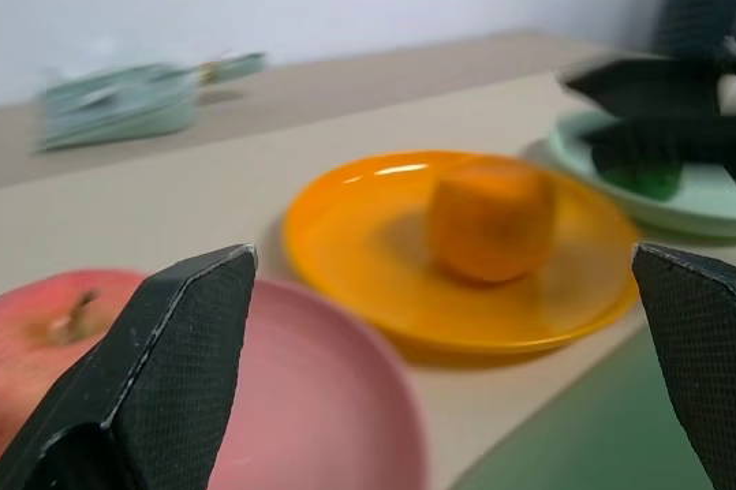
[request] Compare the orange at [490, 220] with the yellow plate at [369, 254]: which one is closer to the camera?
[reply] The orange.
[request] Width of the orange at [490, 220] please.
[reply] 6.6 cm.
